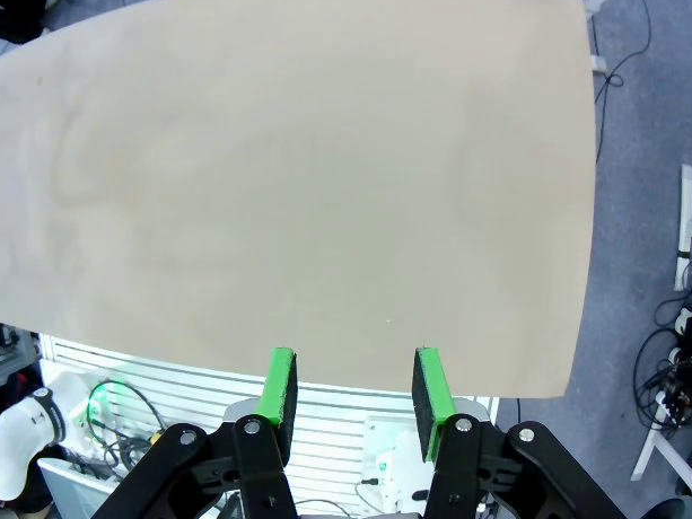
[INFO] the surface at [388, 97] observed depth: 504mm
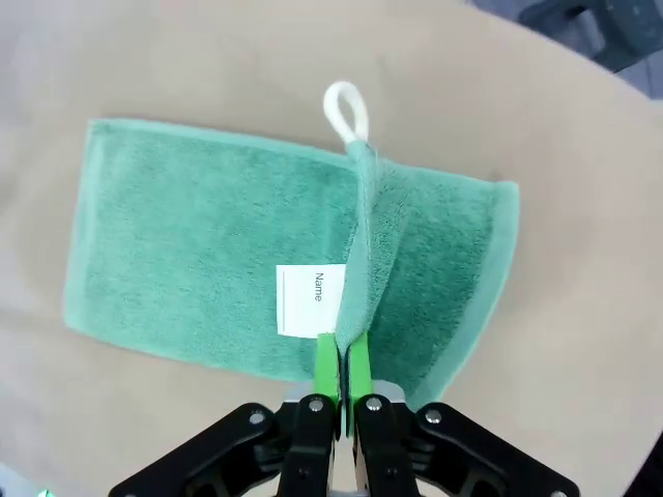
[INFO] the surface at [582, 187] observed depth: 264mm
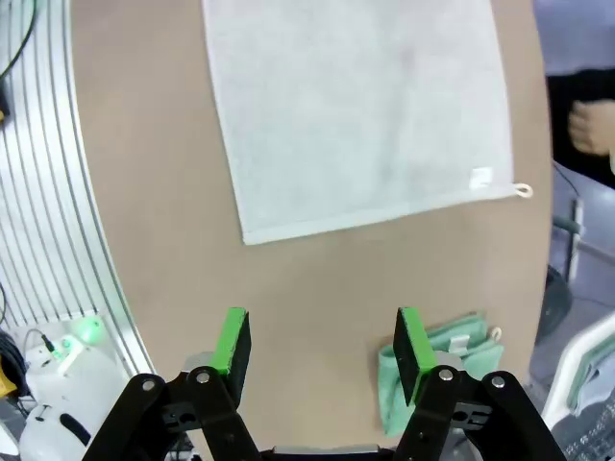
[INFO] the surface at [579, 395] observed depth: 561mm
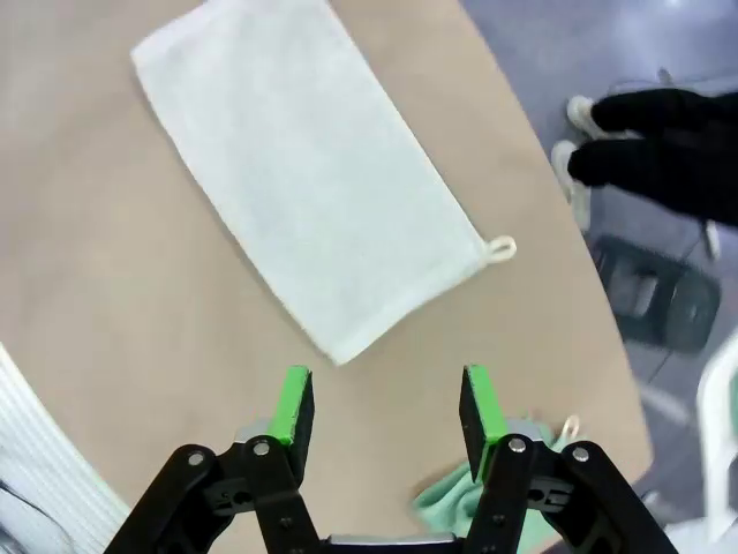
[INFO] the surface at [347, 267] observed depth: 364mm
